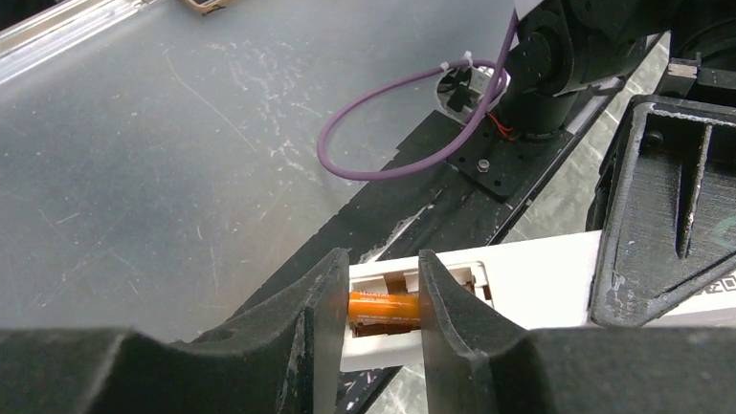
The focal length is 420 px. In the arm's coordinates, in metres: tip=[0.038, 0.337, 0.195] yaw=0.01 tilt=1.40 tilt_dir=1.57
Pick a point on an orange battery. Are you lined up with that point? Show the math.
Orange battery: at (374, 308)
Going straight down, the gripper lands at: (382, 266)
Offset right in the picture: about -0.001 m
Offset up in the picture: about -0.017 m
Picture right, in the arm's axes = (cos(yaw), sin(yaw)) = (cos(0.01), sin(0.01)) = (1.000, 0.010)
Picture up, in the arm's axes = (-sin(yaw), cos(yaw)) = (-0.010, 1.000)
Move = offset right * picture right + offset up * picture up = -0.001 * (1.000, 0.010) + (-0.017) * (-0.010, 1.000) = (-0.001, -0.017) m
New position = tip + move = (0.038, 0.337) + (-0.001, -0.017) = (0.037, 0.320) m
Distance to move = sqrt((-0.001)^2 + (-0.017)^2) = 0.017 m
Lined up (within 0.02 m)? 0.017 < 0.02, so yes
